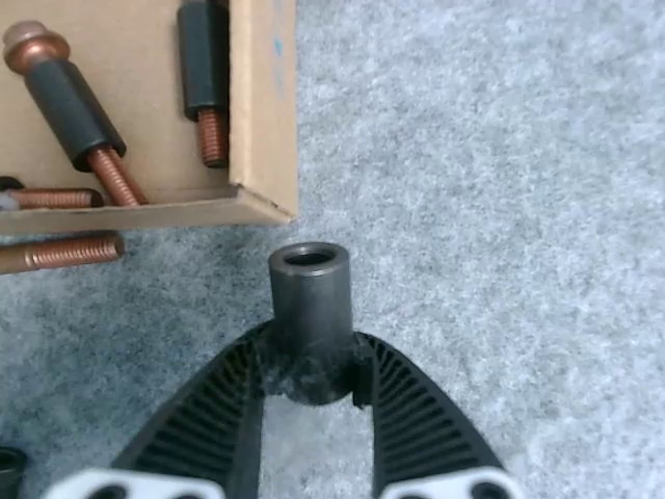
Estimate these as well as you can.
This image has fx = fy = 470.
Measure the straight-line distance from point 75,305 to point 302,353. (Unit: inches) About 4.2 inches, straight-line.
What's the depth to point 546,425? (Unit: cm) Close to 14.6 centimetres.
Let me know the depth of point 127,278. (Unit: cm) It's about 16.5 centimetres away.
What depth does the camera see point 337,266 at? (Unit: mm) The camera is 101 millimetres from point 337,266.
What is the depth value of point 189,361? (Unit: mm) Approximately 161 millimetres.
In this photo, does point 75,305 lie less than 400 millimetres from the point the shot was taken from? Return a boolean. True
